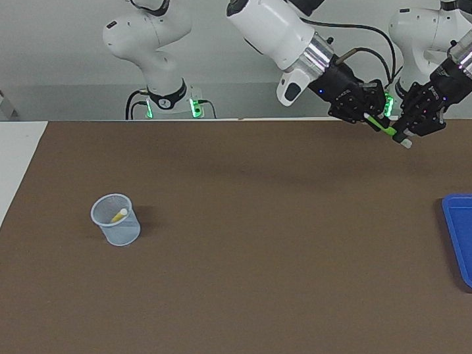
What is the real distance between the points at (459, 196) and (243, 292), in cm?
60.4
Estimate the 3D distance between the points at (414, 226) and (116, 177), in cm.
80.3
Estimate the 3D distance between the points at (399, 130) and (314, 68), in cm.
22.3
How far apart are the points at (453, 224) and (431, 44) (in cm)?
52.6
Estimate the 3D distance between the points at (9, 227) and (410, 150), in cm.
107.7
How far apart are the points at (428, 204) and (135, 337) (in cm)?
77.3
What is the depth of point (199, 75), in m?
1.859
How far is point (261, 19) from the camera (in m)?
0.627
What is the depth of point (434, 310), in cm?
90.2
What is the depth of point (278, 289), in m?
0.924
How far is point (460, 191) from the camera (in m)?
1.067
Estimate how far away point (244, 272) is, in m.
0.948
